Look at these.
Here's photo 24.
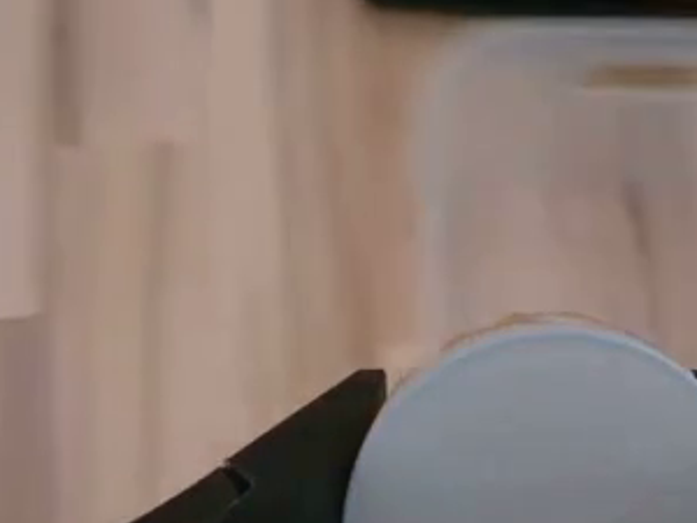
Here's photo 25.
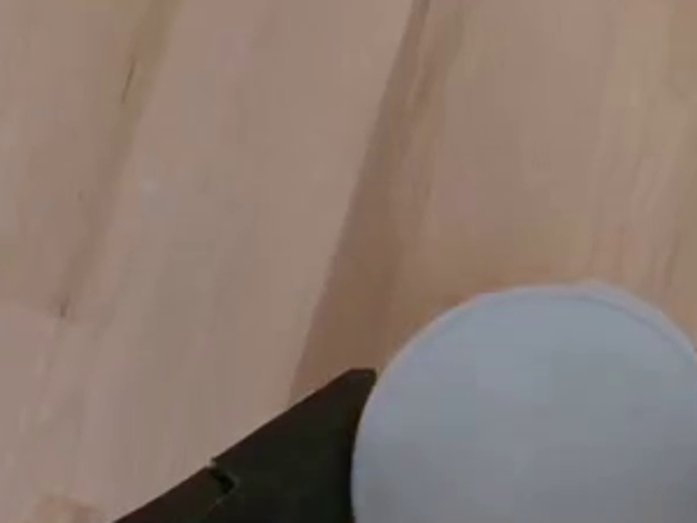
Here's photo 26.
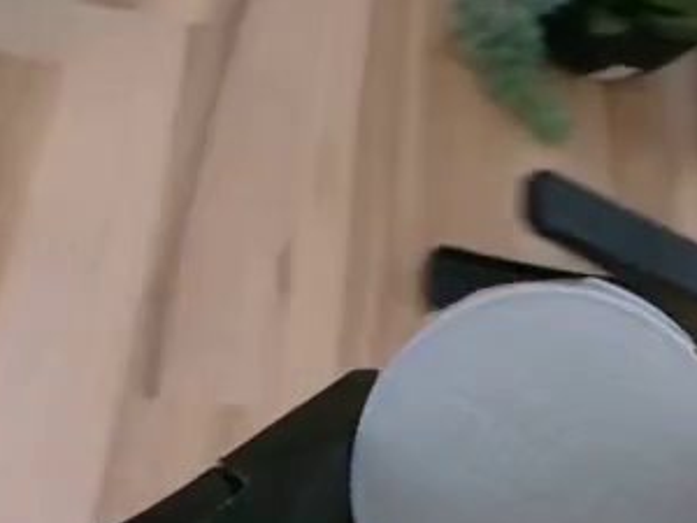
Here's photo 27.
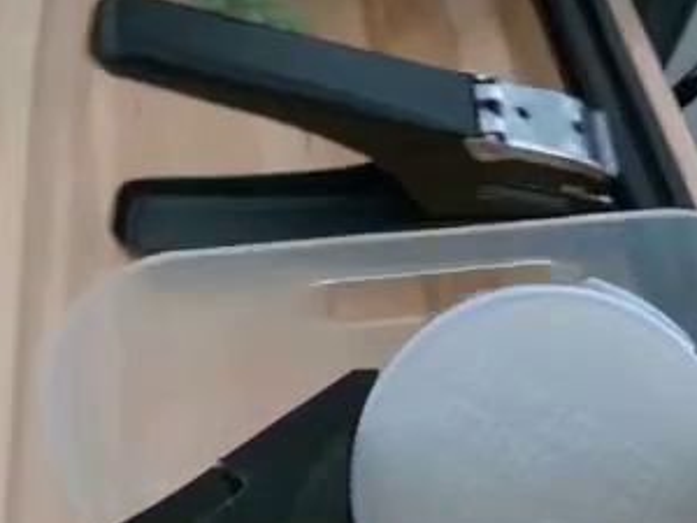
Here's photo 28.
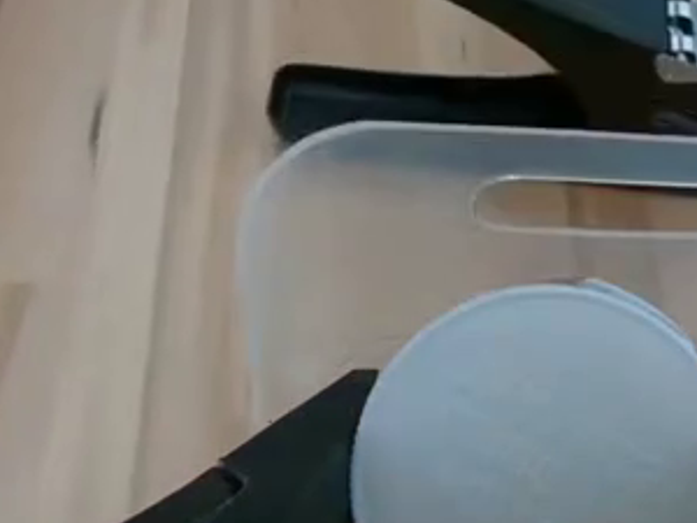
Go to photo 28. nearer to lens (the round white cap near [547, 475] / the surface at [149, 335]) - the round white cap near [547, 475]
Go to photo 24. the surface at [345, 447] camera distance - 3.2 inches
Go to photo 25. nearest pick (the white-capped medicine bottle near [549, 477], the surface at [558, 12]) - the white-capped medicine bottle near [549, 477]
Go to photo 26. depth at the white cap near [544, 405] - 3.2 inches
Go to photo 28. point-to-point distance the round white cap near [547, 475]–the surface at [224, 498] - 1.4 inches
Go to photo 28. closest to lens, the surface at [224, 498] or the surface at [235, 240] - the surface at [224, 498]
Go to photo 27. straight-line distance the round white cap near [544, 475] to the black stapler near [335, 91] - 4.6 inches
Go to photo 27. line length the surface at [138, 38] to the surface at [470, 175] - 3.3 inches
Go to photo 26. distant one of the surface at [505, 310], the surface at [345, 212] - the surface at [345, 212]
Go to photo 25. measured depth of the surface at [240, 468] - 3.0 inches
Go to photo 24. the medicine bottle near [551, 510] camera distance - 3.0 inches
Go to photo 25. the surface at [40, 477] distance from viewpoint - 6.4 inches
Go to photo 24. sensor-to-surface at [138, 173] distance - 9.6 inches
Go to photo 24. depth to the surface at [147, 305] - 9.3 inches
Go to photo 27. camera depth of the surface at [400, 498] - 3.3 inches
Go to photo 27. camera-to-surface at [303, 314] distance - 8.8 inches
